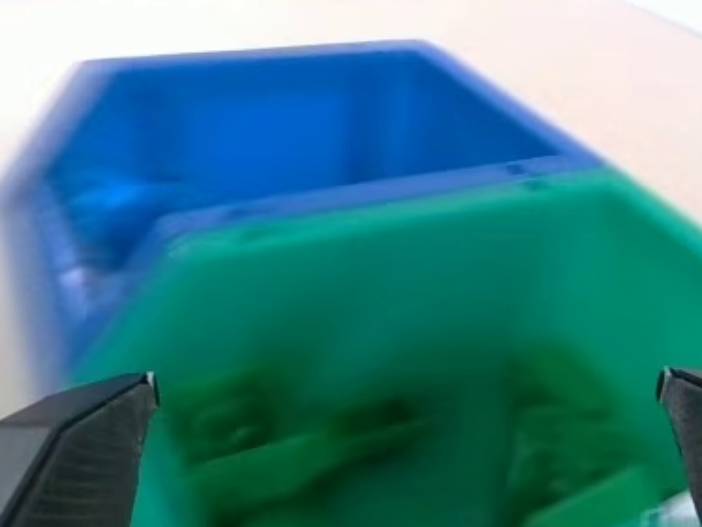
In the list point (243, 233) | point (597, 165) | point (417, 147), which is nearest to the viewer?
point (243, 233)

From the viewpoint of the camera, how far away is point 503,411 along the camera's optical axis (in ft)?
0.768

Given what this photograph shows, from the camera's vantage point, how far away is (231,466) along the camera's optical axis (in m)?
0.178

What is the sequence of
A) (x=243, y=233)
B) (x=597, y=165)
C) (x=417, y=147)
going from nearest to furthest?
1. (x=243, y=233)
2. (x=597, y=165)
3. (x=417, y=147)

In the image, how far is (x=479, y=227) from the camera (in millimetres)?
214

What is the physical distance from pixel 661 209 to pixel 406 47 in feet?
0.464

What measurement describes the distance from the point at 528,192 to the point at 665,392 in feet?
0.417

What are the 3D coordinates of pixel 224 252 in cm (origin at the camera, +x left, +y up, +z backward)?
(3.1, 0.3, -18.3)

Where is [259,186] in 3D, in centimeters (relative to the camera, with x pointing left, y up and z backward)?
(3.8, 3.2, -31.5)

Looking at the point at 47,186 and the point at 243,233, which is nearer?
the point at 243,233

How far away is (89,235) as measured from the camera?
246 mm

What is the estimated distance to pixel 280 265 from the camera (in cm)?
19.1

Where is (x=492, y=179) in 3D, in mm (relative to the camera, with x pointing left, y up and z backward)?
(-42, 25, -221)

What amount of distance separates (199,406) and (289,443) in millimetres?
26

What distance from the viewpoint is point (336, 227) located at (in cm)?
19.6

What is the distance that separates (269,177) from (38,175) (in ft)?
0.296

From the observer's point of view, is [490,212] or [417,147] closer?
[490,212]

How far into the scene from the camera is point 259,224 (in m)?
0.190

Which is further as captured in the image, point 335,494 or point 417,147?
point 417,147

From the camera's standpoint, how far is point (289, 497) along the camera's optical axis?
0.187m

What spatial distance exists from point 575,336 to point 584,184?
50 mm

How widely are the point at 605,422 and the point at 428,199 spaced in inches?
3.43

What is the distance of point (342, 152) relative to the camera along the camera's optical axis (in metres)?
0.328
